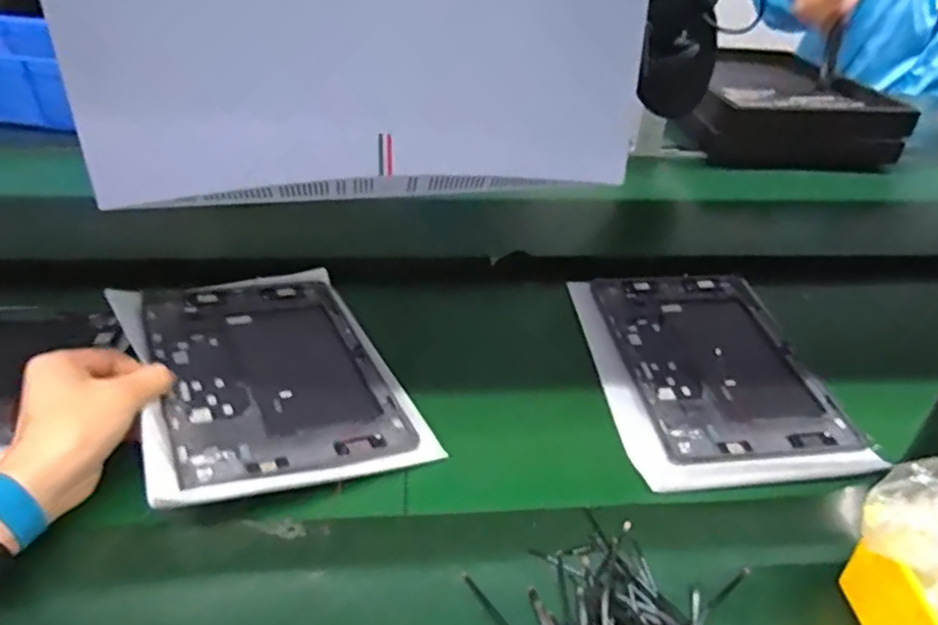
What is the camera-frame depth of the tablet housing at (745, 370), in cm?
61.9
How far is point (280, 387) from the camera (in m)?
0.545
